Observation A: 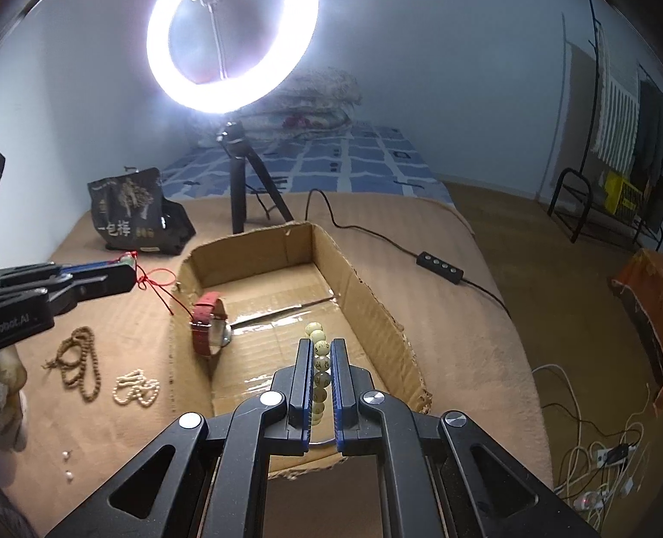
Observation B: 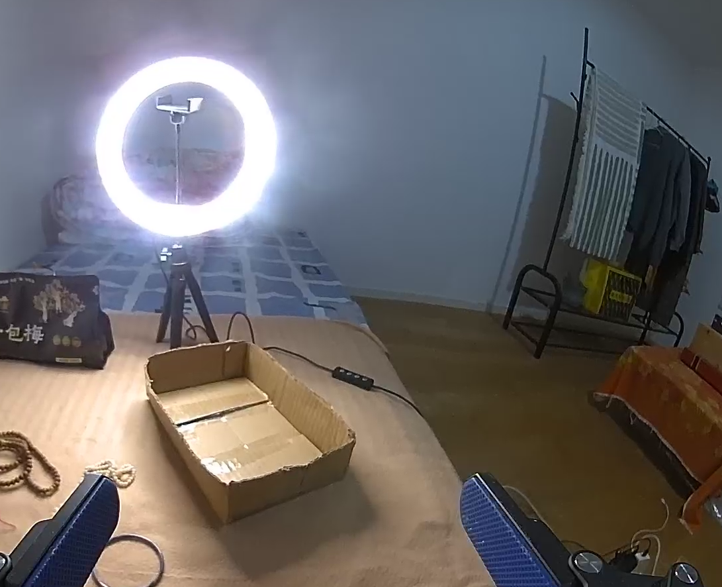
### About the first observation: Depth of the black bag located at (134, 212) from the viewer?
352mm

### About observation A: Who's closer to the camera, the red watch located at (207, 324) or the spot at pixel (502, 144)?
the red watch located at (207, 324)

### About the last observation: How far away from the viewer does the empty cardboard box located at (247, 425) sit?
489mm

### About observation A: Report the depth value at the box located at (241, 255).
317mm

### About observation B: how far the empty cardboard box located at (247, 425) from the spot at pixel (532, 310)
2237mm

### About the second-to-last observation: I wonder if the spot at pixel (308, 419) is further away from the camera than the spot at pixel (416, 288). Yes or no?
no

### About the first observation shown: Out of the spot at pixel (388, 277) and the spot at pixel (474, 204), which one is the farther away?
the spot at pixel (474, 204)

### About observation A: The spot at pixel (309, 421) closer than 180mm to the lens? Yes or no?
yes

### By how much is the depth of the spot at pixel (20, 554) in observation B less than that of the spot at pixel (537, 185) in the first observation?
1361mm

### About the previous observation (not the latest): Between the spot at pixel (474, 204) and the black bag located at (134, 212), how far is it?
1534mm

